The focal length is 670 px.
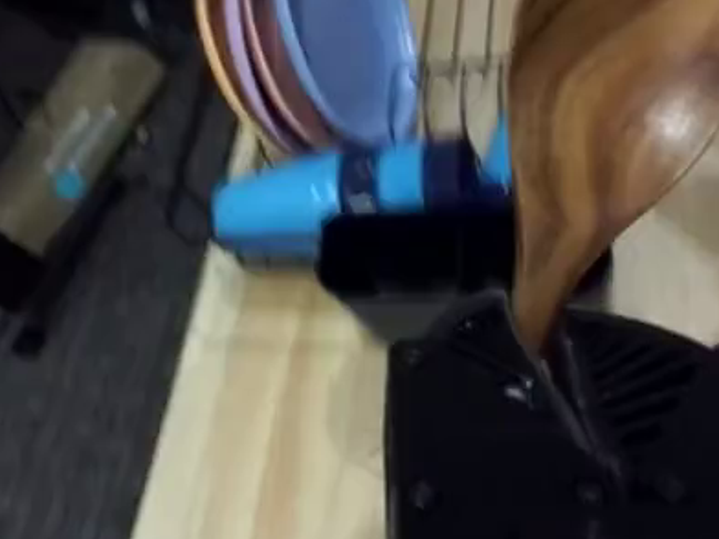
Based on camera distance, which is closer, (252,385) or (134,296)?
(252,385)

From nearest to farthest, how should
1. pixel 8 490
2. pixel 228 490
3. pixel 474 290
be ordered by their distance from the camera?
pixel 474 290, pixel 228 490, pixel 8 490

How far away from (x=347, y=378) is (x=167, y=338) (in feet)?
3.616

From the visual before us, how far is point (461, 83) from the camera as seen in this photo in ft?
1.815

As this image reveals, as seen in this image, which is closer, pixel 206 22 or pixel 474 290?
pixel 474 290

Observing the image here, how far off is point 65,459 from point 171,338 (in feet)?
1.081

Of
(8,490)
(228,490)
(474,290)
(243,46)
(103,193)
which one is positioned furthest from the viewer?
(103,193)

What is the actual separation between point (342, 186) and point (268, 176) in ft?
0.201

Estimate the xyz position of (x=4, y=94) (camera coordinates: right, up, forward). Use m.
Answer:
(-1.049, 0.518, 2.002)

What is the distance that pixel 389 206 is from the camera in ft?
1.380

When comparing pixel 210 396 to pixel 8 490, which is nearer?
pixel 210 396

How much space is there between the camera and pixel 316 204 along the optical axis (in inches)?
17.27

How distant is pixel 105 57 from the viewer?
5.863ft

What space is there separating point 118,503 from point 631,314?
47.83 inches

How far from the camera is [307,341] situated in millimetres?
492

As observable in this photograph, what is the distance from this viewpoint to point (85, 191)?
1.716m

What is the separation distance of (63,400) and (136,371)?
18.2 cm

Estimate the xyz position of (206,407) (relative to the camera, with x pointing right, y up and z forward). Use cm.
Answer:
(-11.2, -10.2, 49.3)

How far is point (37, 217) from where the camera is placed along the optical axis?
162.9cm

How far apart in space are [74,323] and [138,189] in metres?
0.371

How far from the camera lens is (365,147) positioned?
0.447 metres

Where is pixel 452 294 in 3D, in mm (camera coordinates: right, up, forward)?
(48, -13, 341)

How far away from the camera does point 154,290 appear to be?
1.555m
